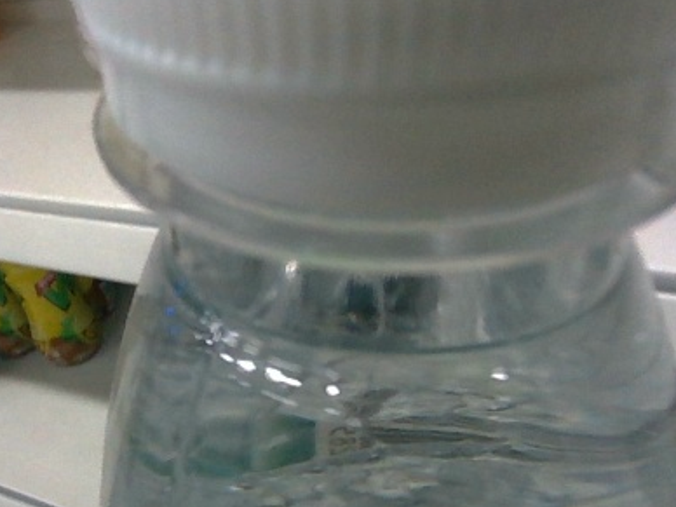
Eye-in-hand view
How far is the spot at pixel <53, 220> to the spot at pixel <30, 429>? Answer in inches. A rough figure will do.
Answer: 15
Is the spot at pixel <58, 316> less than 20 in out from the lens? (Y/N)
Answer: N.
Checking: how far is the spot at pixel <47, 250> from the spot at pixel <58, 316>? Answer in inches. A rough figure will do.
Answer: 14
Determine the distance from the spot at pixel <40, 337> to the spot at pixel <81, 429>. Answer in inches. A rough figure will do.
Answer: 4
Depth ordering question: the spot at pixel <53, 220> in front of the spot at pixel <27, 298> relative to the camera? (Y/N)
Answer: Y.
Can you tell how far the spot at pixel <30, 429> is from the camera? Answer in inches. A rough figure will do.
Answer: 25
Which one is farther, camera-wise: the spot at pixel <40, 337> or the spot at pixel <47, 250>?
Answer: spot at pixel <40, 337>
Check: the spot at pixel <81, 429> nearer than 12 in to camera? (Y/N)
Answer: N.
